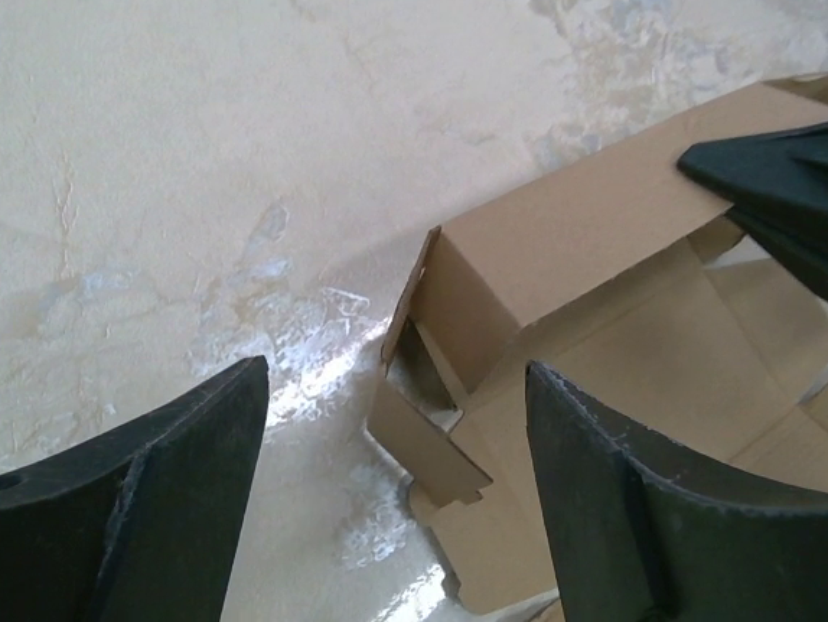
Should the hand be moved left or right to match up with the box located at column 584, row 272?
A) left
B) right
B
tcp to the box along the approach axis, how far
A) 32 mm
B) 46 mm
B
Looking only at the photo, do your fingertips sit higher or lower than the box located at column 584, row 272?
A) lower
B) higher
A
